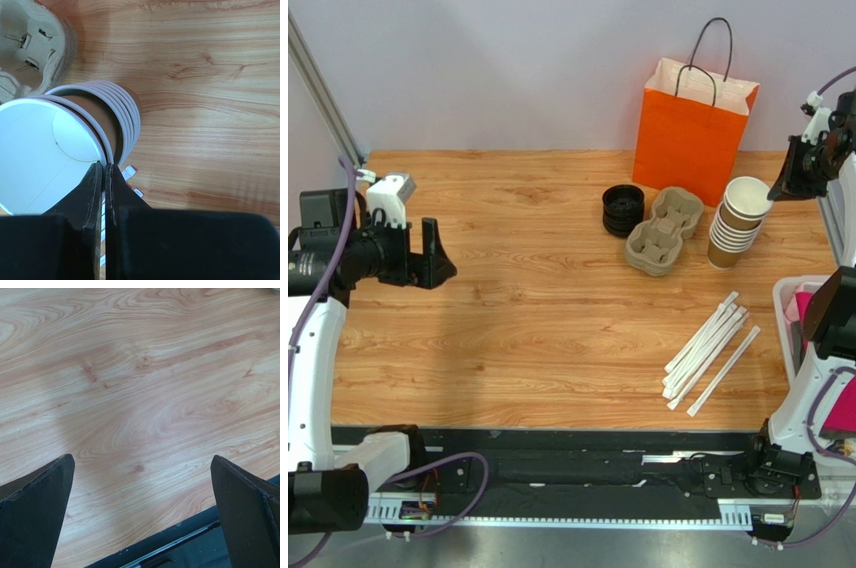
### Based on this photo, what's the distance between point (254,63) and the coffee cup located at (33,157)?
0.268 meters.

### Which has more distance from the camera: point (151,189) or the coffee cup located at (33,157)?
Point (151,189).

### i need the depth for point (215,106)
0.330 meters.

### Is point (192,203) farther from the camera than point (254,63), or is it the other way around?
Point (192,203).

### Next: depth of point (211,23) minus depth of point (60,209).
0.227 meters.

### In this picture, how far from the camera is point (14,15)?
0.280 meters.

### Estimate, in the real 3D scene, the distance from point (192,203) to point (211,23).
0.235 meters.

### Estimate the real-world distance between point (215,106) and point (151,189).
0.146 meters.

